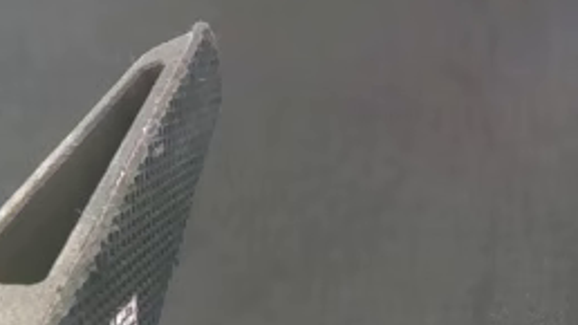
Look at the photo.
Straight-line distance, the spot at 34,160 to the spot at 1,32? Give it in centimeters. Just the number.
10.1
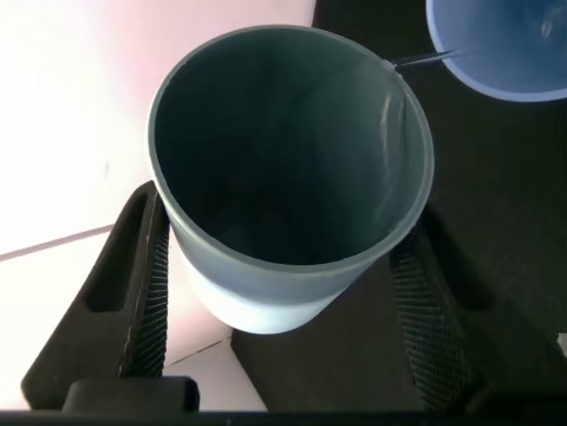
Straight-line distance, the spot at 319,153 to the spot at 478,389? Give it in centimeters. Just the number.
8.7
